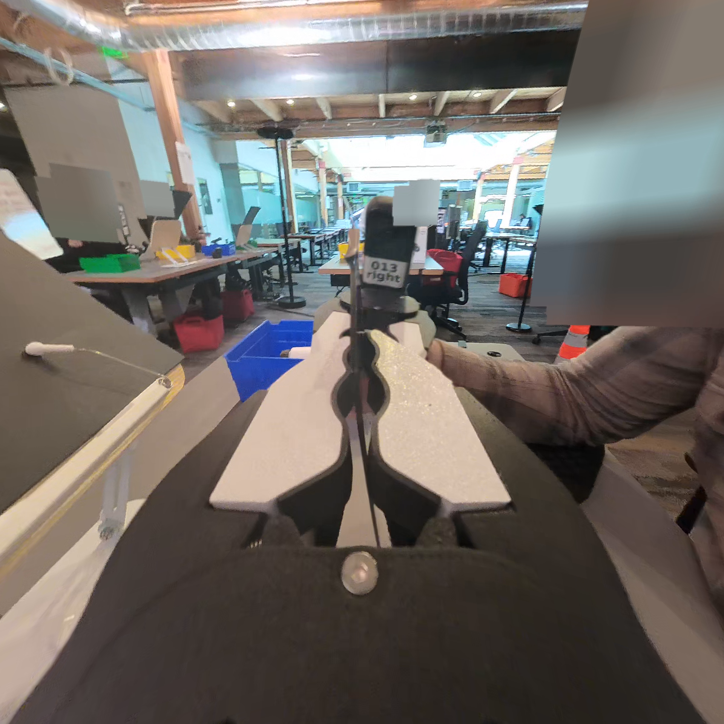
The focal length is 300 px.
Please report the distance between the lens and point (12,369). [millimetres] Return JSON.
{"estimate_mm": 214}
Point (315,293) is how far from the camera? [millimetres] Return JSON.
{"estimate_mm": 4729}
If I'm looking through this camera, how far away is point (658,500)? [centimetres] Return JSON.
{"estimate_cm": 126.2}
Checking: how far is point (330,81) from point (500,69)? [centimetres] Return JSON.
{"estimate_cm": 189.3}
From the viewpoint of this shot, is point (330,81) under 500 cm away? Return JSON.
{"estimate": true}
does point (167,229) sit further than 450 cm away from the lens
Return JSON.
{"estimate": false}
